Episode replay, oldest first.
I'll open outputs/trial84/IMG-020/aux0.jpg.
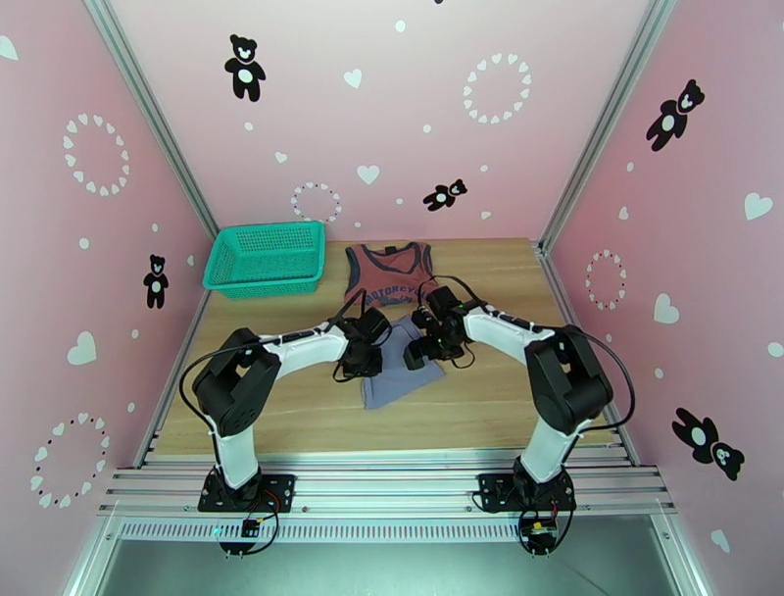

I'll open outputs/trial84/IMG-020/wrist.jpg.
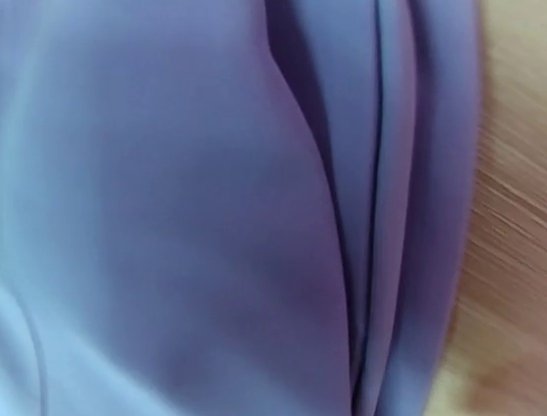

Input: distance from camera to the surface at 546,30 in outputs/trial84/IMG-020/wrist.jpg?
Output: Approximately 3.0 inches
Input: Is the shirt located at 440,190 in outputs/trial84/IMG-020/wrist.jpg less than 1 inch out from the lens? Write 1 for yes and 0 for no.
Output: 0
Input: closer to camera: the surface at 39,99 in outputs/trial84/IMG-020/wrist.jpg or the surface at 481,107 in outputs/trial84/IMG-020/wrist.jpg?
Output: The surface at 481,107 in outputs/trial84/IMG-020/wrist.jpg
